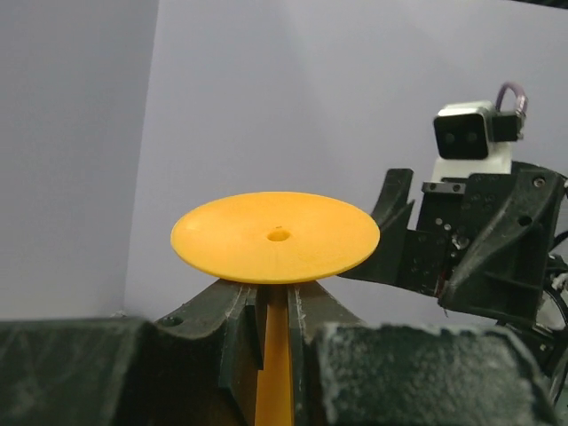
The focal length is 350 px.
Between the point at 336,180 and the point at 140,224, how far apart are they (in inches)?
20.56

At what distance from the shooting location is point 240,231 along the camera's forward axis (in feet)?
0.42

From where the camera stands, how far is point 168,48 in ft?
2.63

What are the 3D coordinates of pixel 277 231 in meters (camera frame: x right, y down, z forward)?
(-0.004, 0.005, 0.128)

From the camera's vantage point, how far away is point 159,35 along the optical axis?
798mm

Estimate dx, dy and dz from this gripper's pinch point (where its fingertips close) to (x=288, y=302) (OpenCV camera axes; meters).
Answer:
(0.005, 0.006, -0.059)

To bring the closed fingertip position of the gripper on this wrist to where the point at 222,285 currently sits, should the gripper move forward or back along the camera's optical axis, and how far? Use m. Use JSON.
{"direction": "back", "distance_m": 0.051}

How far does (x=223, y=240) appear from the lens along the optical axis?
0.12 metres

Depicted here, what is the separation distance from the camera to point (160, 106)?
834 millimetres

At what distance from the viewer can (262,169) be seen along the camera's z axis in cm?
82.9

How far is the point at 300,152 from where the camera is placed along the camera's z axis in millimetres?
810

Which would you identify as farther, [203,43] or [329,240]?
[203,43]

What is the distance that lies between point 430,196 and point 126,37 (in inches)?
28.25

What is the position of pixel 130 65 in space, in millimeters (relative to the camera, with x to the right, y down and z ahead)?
(-342, -329, 750)

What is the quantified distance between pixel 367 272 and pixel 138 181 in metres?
0.78

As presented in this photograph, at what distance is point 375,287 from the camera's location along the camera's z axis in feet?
2.63

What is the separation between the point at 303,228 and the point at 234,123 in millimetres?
734

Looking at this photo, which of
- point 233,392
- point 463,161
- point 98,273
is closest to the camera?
point 233,392

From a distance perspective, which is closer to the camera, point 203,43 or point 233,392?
point 233,392

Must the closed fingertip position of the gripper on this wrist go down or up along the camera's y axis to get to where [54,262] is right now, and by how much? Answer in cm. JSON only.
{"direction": "down", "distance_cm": 7.6}

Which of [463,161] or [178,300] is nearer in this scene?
[463,161]

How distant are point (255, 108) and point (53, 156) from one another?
41.7 cm

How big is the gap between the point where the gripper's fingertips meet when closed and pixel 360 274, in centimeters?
11.8

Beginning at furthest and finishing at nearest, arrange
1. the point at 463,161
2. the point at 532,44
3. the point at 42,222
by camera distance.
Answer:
the point at 532,44 > the point at 42,222 > the point at 463,161

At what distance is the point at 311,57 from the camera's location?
0.77m

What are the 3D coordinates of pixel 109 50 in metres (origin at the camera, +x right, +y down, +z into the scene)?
(-0.353, -0.330, 0.681)

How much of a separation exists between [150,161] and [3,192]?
35.2 centimetres
